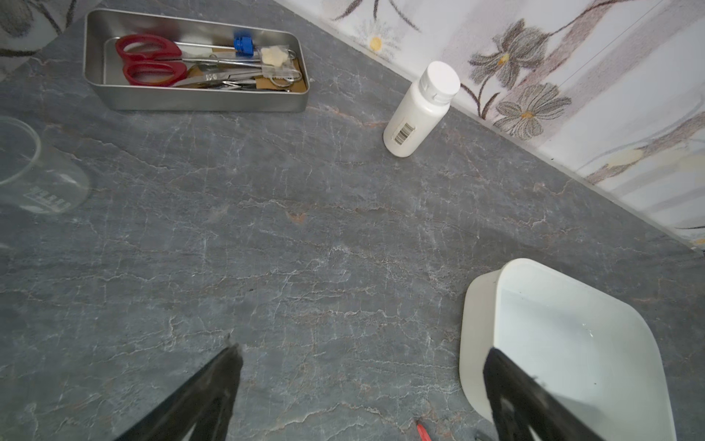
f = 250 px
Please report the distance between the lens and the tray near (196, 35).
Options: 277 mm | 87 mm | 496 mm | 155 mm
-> 277 mm
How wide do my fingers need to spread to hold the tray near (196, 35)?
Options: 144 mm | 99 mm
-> 99 mm
